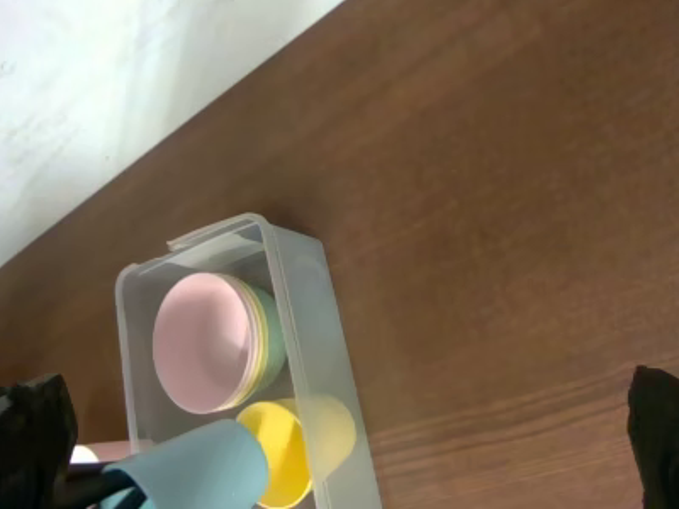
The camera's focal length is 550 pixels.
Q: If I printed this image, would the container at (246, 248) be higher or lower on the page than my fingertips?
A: higher
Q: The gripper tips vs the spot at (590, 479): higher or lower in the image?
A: higher
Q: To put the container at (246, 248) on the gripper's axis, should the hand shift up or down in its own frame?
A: down
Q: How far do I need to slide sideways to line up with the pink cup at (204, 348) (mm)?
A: left: 123 mm
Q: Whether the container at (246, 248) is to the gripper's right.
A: no
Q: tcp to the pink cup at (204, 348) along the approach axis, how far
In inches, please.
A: 12.8 in
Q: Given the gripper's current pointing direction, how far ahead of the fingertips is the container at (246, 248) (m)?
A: 0.364 m
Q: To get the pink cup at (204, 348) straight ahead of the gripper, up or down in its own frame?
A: down
